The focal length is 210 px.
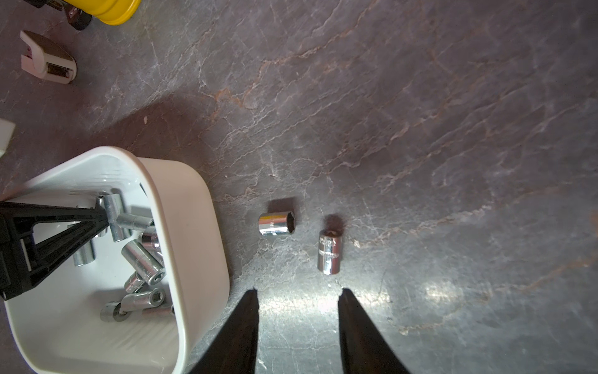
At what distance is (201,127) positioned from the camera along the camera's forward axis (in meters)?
0.194

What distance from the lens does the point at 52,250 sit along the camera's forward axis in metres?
0.202

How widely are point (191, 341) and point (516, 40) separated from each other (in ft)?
0.834

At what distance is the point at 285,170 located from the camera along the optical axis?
16.9 centimetres

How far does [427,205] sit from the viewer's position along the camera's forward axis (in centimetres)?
13.7

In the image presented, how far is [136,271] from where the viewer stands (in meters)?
0.219

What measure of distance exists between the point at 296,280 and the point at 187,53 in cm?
21.3

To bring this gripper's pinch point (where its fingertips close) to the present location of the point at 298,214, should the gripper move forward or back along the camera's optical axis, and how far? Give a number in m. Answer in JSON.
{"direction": "forward", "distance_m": 0.073}

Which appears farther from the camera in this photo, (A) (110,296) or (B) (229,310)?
(A) (110,296)

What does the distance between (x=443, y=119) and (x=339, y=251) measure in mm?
104

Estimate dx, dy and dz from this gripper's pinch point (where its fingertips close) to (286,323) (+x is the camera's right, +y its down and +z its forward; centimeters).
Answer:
(-0.8, 6.2, 8.5)

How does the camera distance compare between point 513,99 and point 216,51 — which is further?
point 216,51

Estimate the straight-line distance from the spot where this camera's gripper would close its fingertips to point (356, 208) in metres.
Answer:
0.080

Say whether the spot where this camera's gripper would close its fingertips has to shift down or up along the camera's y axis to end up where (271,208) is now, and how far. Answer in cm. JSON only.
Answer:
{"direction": "up", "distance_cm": 3.1}

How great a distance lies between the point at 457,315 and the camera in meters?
0.136

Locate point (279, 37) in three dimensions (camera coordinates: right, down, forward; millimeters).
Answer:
(-12, -105, 162)

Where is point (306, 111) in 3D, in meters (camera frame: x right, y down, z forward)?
(0.008, -0.051, 0.160)

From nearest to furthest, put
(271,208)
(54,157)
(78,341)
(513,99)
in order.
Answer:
1. (513,99)
2. (271,208)
3. (78,341)
4. (54,157)

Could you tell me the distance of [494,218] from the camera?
126 mm

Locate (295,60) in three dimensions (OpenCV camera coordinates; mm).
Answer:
(0, -87, 159)

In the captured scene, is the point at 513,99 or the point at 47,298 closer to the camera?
the point at 513,99

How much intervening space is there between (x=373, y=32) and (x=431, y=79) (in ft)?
0.157

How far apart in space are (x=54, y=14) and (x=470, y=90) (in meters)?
0.445

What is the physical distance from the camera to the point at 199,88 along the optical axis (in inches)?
7.54

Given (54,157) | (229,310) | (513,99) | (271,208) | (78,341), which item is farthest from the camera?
(54,157)

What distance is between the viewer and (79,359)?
0.636 feet

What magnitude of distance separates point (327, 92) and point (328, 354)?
191mm
